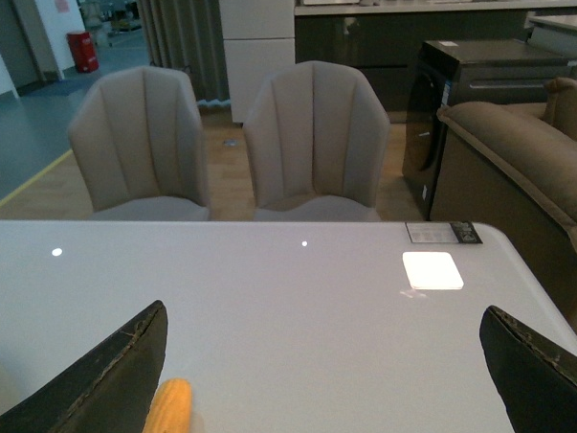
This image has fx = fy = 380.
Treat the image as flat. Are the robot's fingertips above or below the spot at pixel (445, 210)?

below

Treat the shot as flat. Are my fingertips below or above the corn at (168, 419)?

above

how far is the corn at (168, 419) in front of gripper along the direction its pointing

17.1 cm

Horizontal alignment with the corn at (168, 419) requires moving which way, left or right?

left

